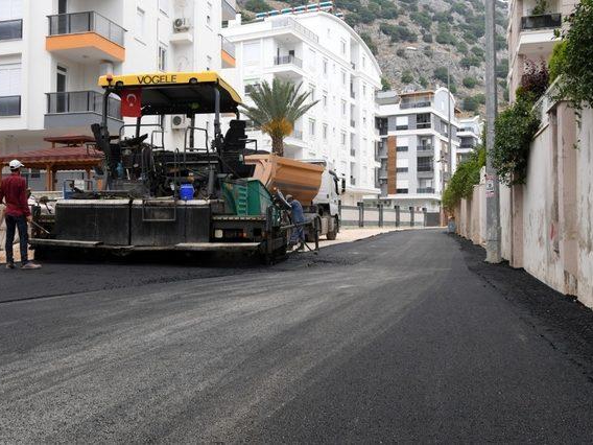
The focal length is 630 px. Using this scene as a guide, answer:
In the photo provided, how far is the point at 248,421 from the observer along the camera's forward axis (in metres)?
3.55

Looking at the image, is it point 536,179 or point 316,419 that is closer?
point 316,419

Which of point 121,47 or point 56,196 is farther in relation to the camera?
point 121,47

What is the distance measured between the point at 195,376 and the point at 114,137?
870 cm

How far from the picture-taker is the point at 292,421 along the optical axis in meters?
3.57

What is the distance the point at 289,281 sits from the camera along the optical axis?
1028 centimetres

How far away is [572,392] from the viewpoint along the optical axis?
423 cm

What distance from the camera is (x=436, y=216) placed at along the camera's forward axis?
252ft

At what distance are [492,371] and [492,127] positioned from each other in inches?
422

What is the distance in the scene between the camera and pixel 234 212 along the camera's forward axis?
12.5 metres

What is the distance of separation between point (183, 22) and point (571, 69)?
2866 cm

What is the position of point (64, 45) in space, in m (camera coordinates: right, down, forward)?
(-9.54, -7.26, 25.48)

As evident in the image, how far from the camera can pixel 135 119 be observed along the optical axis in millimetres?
13034

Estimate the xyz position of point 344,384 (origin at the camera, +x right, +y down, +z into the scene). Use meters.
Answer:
(0.33, 1.12, 4.31)

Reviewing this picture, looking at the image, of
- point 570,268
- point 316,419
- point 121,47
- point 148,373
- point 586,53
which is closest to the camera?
point 316,419

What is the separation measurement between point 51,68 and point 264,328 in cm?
2341

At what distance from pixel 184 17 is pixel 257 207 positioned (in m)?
23.4

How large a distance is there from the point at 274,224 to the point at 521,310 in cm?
673

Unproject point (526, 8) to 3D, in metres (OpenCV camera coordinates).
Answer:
(11.59, -10.76, 31.70)

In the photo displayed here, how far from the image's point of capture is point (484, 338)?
5.92 m

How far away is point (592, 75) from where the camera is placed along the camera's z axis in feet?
21.8

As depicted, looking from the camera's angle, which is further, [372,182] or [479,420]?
[372,182]

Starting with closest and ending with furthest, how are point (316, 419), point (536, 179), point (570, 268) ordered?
1. point (316, 419)
2. point (570, 268)
3. point (536, 179)
